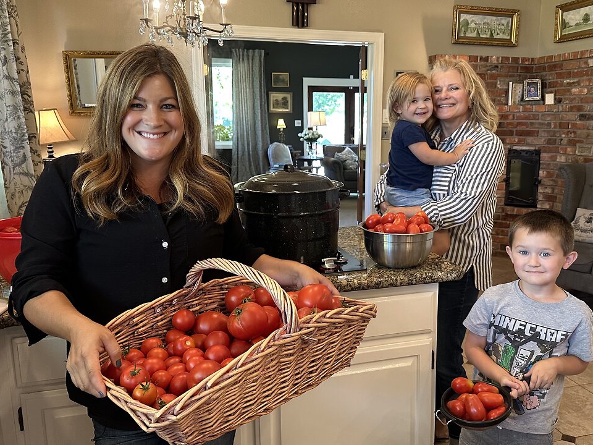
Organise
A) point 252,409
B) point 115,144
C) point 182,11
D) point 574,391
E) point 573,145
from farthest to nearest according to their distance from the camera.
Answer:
point 573,145 > point 182,11 > point 574,391 > point 115,144 > point 252,409

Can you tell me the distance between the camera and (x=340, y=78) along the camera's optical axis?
10.7 m

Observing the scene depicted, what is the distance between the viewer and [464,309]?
2197mm

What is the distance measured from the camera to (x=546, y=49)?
5532mm

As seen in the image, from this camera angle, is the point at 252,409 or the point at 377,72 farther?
the point at 377,72

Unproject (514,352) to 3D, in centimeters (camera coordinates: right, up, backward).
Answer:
(61, -37, -155)

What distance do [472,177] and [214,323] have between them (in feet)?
3.84

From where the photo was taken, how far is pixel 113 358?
1.10m

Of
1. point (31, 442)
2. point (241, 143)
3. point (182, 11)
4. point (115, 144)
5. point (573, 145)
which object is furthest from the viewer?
point (241, 143)

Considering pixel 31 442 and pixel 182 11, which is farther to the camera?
pixel 182 11

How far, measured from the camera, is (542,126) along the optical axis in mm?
5451

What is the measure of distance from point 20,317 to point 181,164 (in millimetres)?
505

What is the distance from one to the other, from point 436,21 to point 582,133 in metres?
1.72

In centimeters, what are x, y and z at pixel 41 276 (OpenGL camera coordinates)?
(-54, -12, -124)

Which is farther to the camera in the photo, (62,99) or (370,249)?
(62,99)

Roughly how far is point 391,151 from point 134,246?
1.33m

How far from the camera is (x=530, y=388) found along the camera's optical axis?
57.6 inches

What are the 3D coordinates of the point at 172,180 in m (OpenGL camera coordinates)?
(-0.30, 0.10, -1.41)

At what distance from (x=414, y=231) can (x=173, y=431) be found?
43.2 inches

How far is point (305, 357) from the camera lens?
1.16 metres

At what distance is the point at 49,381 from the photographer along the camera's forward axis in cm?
164

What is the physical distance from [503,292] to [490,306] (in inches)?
2.2

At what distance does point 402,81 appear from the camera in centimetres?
220
